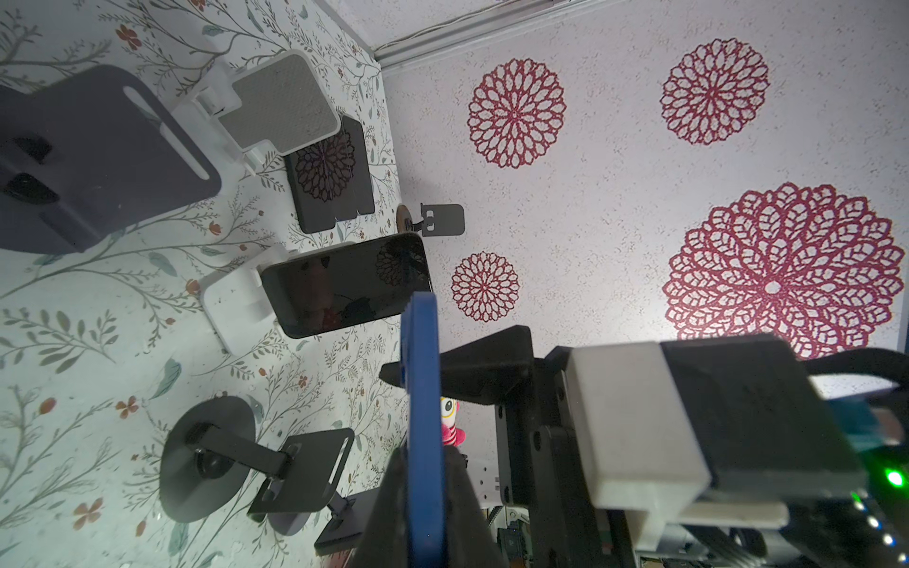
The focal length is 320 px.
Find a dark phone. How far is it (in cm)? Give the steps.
Location: (352, 285)
Endpoints: (271, 303), (427, 266)
Size in pixels = √((427 - 271)² + (303 - 266)²) = 160 px
Actual size ≈ 14.5 cm
Distance = focal length · actual size / size in pixels = 320 · 14.5 / 160 = 29.0 cm
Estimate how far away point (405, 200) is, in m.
0.809
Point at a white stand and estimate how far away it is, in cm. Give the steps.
Location: (235, 300)
Endpoints: (237, 268), (273, 326)
Size in pixels = √((273 - 237)² + (326 - 268)²) = 68 px
Actual size ≈ 6.5 cm
Distance = focal length · actual size / size in pixels = 320 · 6.5 / 68 = 30.6 cm
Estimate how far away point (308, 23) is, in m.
0.450
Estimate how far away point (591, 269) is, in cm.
73.7
